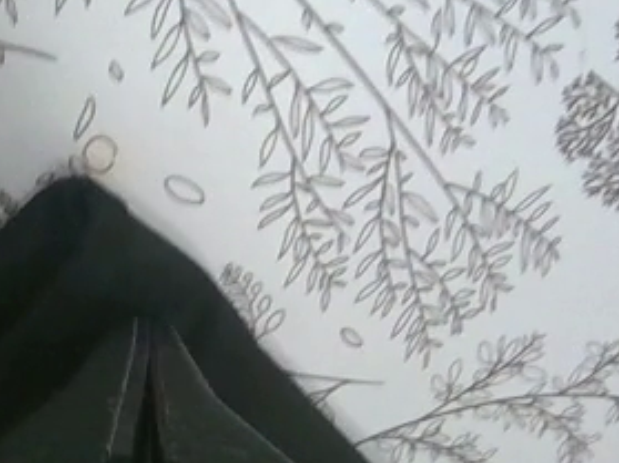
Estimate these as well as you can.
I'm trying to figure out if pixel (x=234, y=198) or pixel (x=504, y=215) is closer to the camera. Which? pixel (x=234, y=198)
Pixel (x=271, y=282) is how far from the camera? 6 inches
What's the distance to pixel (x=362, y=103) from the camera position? 6 inches
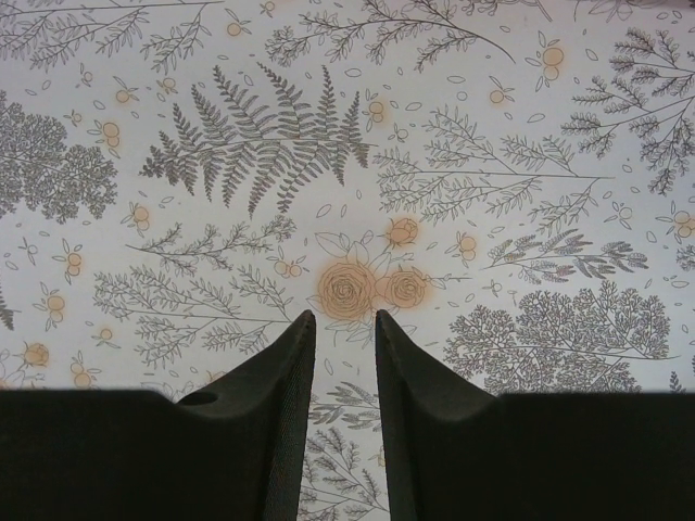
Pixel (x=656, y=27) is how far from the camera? 10 inches
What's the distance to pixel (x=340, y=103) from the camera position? 11 inches
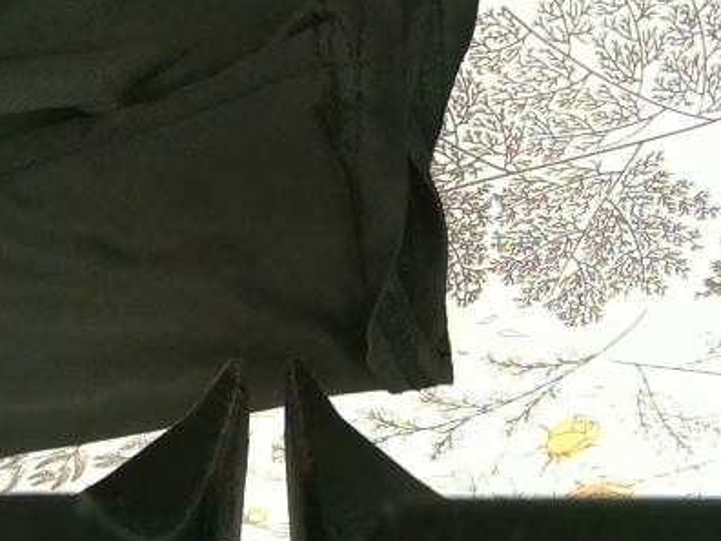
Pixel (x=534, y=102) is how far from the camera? 8 inches
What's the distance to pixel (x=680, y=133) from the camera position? 8 inches
